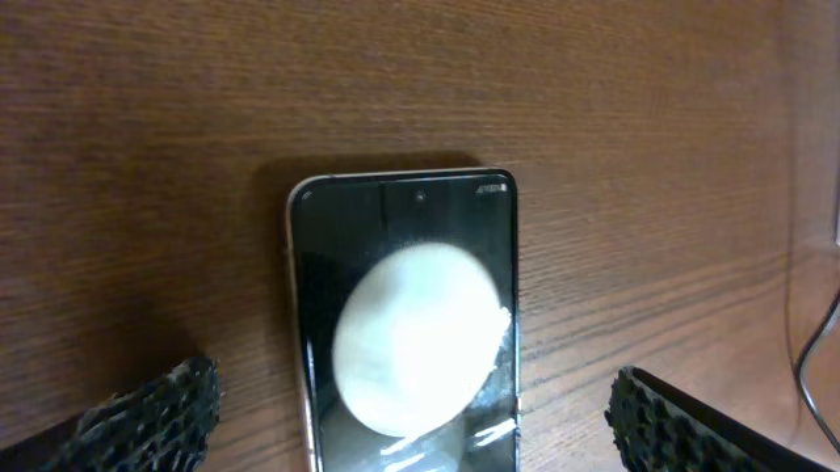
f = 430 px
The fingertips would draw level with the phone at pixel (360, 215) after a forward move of 29 millimetres.
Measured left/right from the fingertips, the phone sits 15 millimetres to the left.
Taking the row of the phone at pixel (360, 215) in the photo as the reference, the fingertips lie below it.
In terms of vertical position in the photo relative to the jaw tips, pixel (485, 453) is further down.
